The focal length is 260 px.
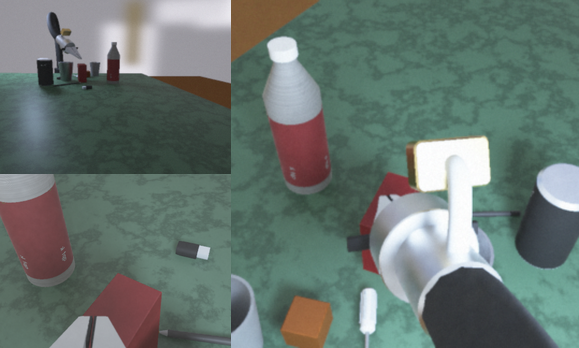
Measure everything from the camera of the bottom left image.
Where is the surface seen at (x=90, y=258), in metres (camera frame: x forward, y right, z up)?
(0.358, -0.035, 0.004)

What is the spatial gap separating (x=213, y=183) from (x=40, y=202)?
0.36m

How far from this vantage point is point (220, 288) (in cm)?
30.7

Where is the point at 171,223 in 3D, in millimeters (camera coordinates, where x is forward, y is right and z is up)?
(402, 87, 59)

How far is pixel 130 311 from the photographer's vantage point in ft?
0.60

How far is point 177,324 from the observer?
0.28 m

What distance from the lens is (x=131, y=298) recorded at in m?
0.19

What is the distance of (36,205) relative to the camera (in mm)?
247

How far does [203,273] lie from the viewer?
326 millimetres

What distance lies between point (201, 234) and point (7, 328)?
28.6 cm

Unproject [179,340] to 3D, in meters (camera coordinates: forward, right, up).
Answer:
(0.266, 0.065, -0.079)

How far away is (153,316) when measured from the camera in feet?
0.65

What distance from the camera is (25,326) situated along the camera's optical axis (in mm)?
288

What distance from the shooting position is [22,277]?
34.1 centimetres
